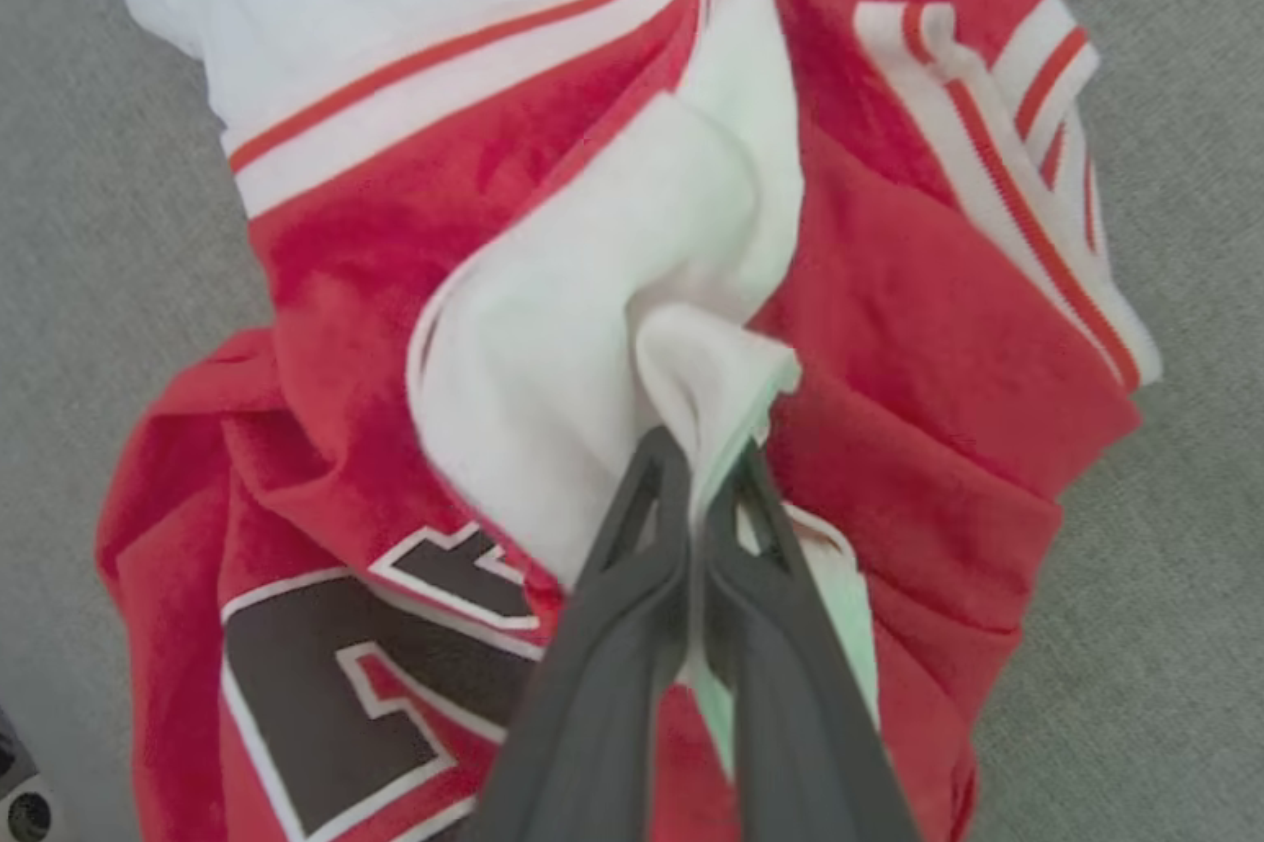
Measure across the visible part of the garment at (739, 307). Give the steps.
True size ≈ 16.3 cm
Opposite edges: (275, 307), (1127, 307)
Size in the image = 1127 - 275 = 852 px
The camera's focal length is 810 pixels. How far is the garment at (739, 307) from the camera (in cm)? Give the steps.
Distance = focal length × true size / size in the image = 810 × 16.3 / 852 = 15.5 cm
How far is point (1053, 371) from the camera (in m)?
0.14
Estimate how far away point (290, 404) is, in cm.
14.7
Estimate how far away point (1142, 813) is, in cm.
16.2
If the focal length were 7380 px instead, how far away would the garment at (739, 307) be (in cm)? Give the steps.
Distance = focal length × true size / size in the image = 7380 × 16.3 / 852 = 141.2 cm
